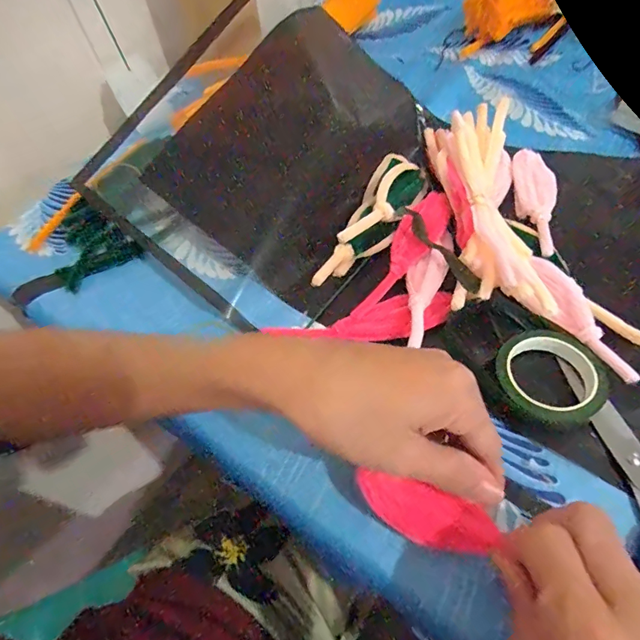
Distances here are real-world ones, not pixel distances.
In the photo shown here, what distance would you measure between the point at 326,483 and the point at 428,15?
1.791 ft

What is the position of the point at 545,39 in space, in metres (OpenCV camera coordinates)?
(0.243, -0.303, 0.465)

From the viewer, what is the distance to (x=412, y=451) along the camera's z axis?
187 millimetres

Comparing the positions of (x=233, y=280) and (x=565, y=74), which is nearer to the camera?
(x=233, y=280)

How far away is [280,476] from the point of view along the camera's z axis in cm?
24.1

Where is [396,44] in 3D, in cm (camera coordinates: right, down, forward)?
(8.3, -30.0, 46.9)

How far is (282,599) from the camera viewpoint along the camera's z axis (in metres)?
0.409

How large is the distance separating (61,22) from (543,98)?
0.415 metres

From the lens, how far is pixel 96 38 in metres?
0.376

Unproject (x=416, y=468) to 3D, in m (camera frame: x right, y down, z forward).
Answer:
(0.042, 0.065, 0.188)

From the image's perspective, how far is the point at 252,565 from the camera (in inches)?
16.52

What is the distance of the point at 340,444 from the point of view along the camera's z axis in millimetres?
185

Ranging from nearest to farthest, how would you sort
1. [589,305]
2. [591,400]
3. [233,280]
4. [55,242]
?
[591,400], [589,305], [233,280], [55,242]

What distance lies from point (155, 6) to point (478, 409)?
448 mm

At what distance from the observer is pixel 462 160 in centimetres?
30.8

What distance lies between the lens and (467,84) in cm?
43.4

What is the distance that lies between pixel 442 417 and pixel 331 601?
36.6cm

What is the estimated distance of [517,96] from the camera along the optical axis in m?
0.419

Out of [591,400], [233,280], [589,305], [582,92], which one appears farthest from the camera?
[582,92]

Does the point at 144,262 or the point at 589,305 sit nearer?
the point at 589,305

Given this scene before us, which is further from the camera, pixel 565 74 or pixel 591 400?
pixel 565 74

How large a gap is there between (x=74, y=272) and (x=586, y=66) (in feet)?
1.681

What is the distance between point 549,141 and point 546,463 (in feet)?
0.958
